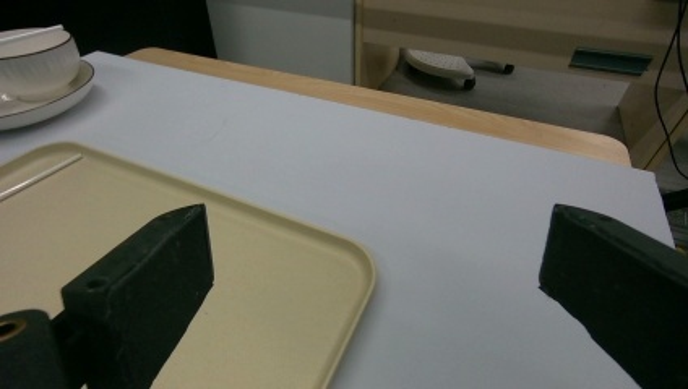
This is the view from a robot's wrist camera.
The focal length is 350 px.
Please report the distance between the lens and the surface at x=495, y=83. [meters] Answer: 1.791 meters
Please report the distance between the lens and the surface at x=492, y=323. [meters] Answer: 0.225 meters
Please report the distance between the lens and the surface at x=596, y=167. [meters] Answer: 0.346 meters
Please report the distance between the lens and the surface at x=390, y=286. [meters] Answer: 0.247 meters
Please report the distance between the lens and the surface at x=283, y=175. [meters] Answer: 0.340 meters
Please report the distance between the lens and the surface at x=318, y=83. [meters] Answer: 0.531 meters
